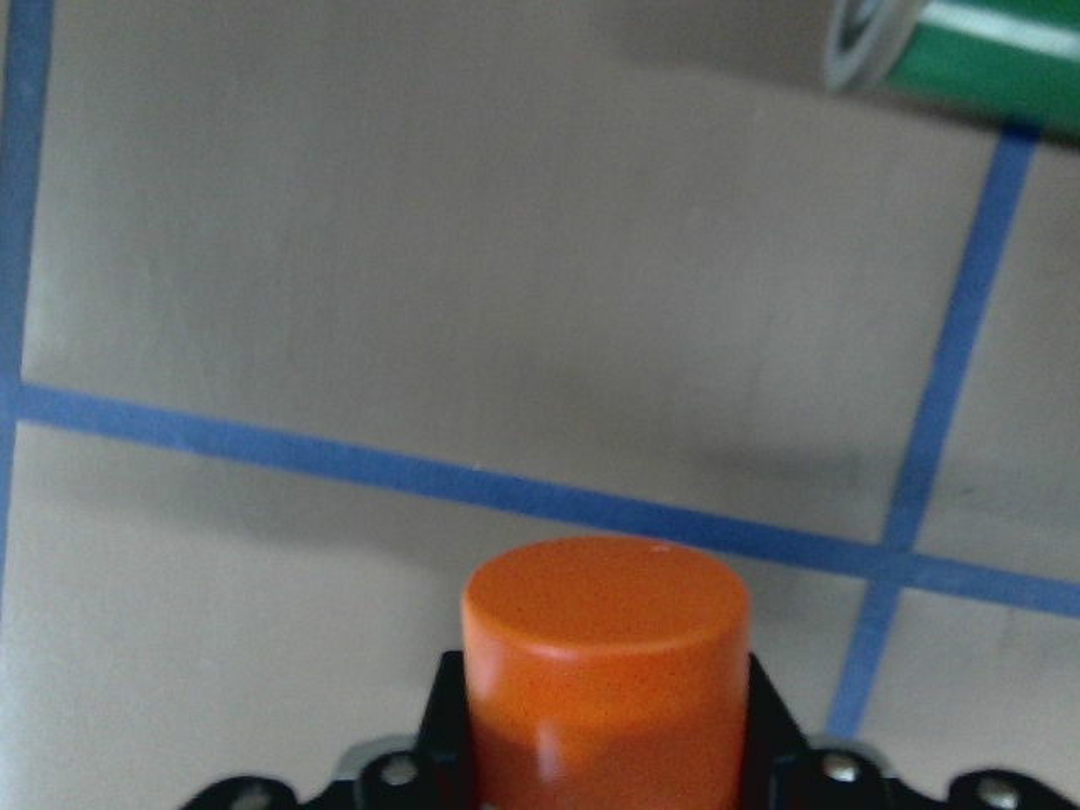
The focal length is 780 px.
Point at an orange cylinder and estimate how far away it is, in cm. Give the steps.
Location: (610, 642)
Opposite edges: (466, 673), (746, 673)
Span in pixels = 746 - 466 = 280 px
Physical span: about 4.7 cm
Distance from the camera = focal length * physical span / span in pixels = 780 * 4.7 / 280 = 13.1 cm
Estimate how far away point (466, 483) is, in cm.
20.8
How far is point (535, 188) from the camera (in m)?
0.195
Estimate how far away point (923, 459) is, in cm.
21.0
